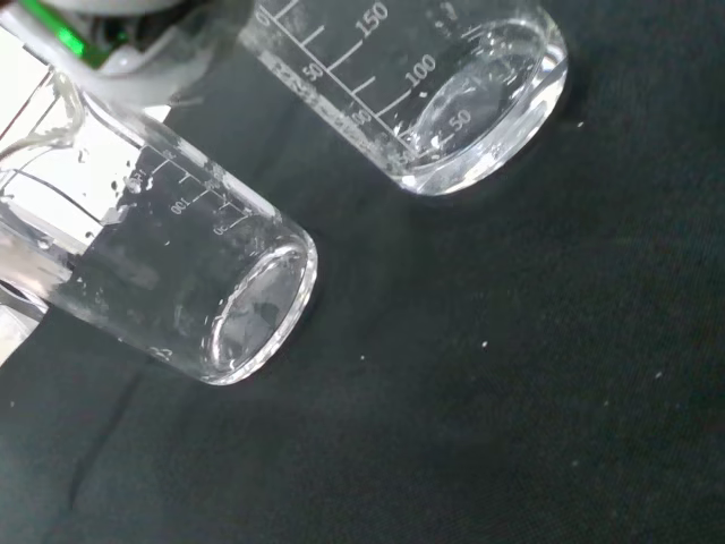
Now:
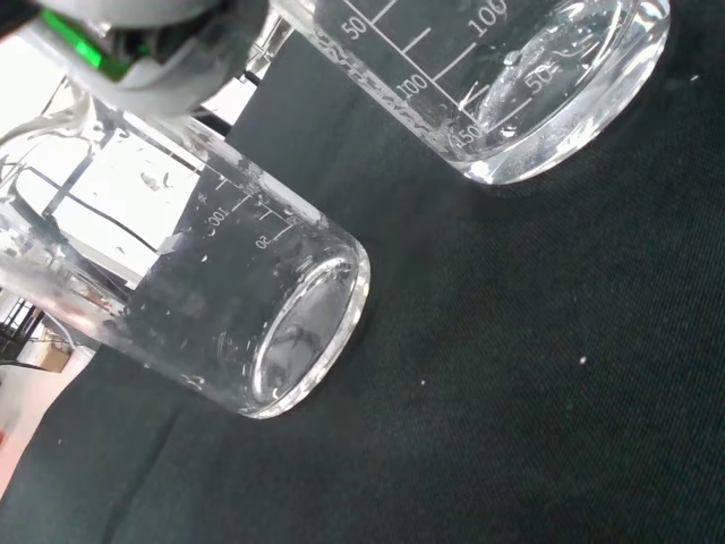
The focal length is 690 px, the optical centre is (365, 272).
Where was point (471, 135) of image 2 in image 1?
[406, 158]
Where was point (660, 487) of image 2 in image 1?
[531, 437]
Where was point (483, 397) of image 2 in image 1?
[410, 370]
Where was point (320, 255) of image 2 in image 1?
[271, 243]
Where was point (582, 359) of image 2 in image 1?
[484, 343]
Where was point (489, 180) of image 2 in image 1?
[420, 191]
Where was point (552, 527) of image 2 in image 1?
[456, 466]
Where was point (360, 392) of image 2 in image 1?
[310, 364]
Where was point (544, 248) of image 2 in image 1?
[461, 253]
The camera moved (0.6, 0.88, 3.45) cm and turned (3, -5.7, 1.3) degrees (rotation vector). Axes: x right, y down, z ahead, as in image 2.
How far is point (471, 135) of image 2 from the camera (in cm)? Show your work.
In image 1: (406, 158)
Lens distortion: small
Without the rotation = (406, 158) rotated by (-3, 5.7, -1.3) degrees = (473, 192)
Shift in y = 192 - 135 = 57 px
Pixels from centre = 192 - 272 = -80 px
Depth = (focal length * move down - pixels from centre * move ahead) / shift = (690 * 0.88 - (-80) * 3.45) / 57 = (607.2 - (-276)) / 57 = 883.2 / 57 = 15.5 cm
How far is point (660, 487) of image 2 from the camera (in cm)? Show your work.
In image 1: (531, 437)
Lens distortion: small
Without the rotation = (531, 437) rotated by (-3, 5.7, -1.3) degrees = (613, 477)
Shift in x = 613 - 660 = -47 px
Pixels from centre = 613 - 365 = 248 px
Depth = (focal length * move right - pixels from centre * move ahead) / shift = (690 * 0.6 - 248 * 3.45) / (-47) = (414 - 855.6) / (-47) = -441.6 / (-47) = 9.4 cm
